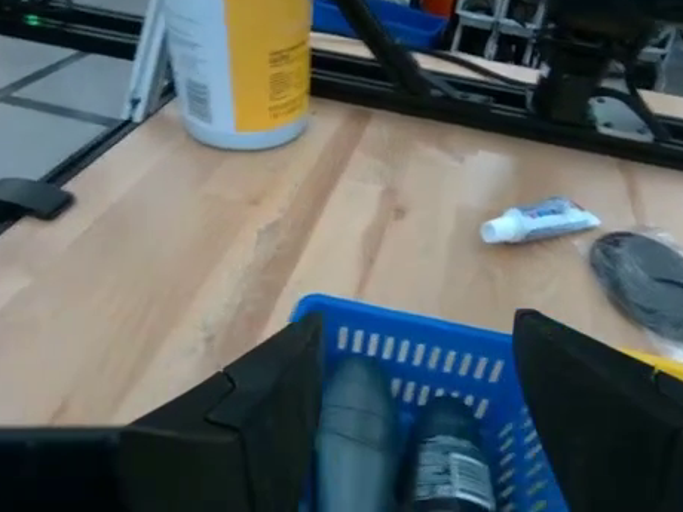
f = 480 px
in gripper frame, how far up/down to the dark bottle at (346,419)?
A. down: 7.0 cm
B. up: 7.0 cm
A.
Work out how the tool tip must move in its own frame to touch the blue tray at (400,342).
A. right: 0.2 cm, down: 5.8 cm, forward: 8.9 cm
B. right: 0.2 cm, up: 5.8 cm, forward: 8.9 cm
A.
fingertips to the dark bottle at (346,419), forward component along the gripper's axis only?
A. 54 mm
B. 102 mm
A.
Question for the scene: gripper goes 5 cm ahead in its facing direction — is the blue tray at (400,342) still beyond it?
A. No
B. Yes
B.
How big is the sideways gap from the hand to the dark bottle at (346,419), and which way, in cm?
left: 2.0 cm
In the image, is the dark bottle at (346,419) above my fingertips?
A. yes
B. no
B.
